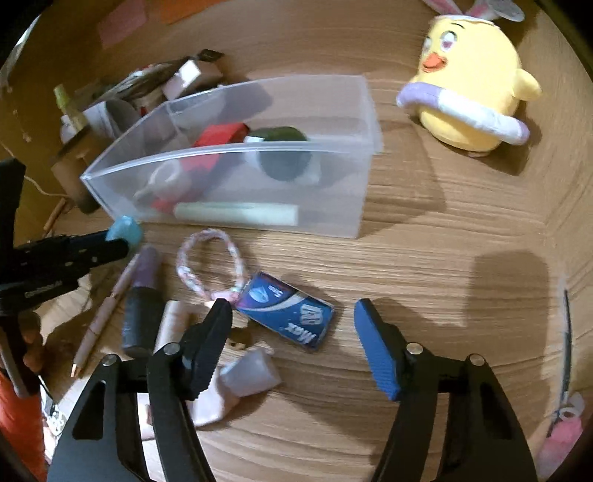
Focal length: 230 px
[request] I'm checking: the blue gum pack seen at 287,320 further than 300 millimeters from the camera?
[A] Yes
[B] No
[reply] [B]
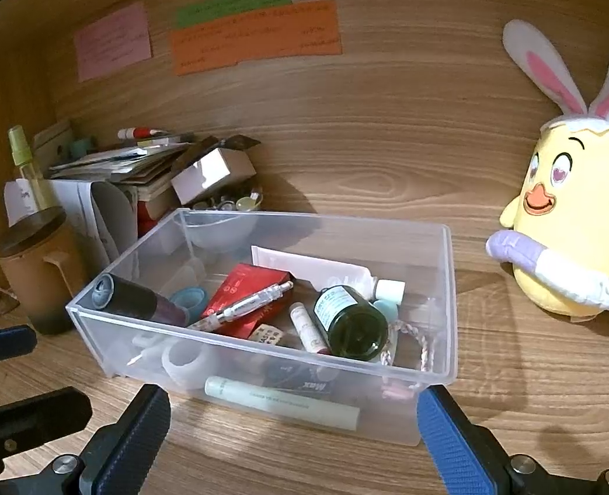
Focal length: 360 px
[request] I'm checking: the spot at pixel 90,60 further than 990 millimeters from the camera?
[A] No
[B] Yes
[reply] [A]
